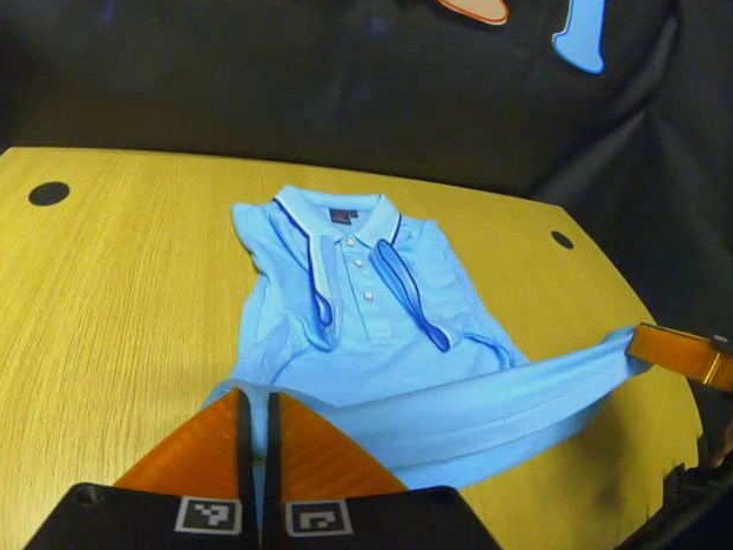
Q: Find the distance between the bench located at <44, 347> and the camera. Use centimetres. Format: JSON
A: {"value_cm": 20.2}
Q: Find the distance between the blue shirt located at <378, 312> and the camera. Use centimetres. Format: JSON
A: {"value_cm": 34.9}
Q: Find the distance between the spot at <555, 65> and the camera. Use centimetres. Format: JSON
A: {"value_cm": 47.6}
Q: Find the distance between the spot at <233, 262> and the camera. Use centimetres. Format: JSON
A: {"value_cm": 33.9}
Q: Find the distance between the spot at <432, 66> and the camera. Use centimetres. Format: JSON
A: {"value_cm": 44.2}
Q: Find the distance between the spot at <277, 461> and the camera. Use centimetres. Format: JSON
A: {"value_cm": 9.6}
